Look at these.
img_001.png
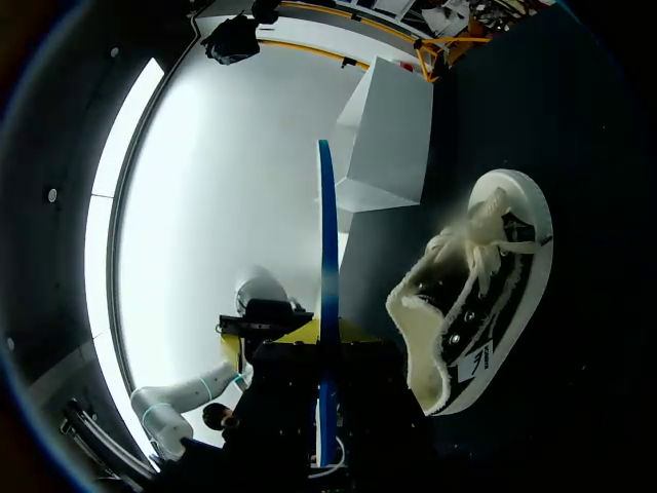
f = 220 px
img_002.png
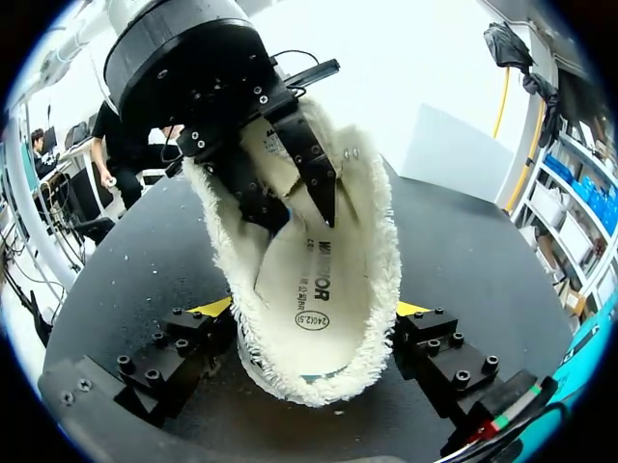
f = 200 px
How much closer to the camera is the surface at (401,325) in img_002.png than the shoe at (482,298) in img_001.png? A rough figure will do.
5 centimetres
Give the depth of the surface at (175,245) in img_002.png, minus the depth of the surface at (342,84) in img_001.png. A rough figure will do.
-121 centimetres
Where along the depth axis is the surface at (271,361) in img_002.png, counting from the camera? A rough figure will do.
around 7 centimetres
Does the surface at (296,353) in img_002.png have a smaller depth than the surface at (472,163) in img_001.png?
yes
